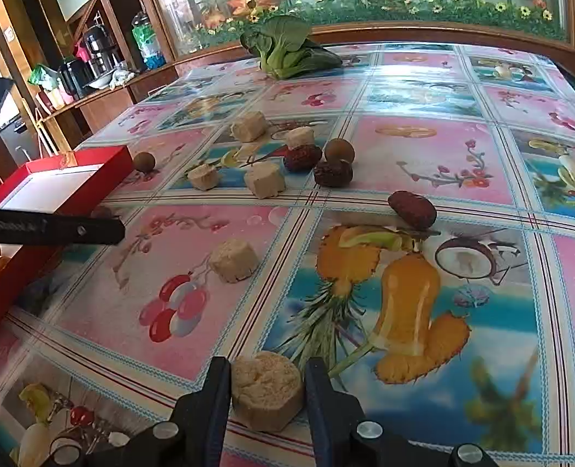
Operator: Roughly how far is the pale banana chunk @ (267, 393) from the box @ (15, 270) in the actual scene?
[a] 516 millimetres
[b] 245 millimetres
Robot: [b]
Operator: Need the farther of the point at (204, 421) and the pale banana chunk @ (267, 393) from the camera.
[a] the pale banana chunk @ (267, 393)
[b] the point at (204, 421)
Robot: [a]
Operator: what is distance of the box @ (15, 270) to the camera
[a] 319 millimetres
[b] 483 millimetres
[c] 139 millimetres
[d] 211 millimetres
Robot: [d]
